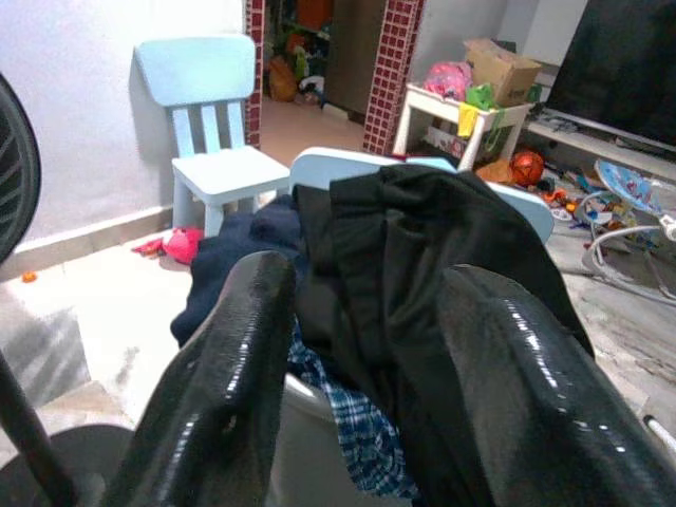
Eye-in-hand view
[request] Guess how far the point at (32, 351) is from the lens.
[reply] 103.5cm
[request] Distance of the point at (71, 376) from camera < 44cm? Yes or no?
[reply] no
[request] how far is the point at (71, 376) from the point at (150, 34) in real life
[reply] 93.3cm
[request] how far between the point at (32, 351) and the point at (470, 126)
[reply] 184.4cm
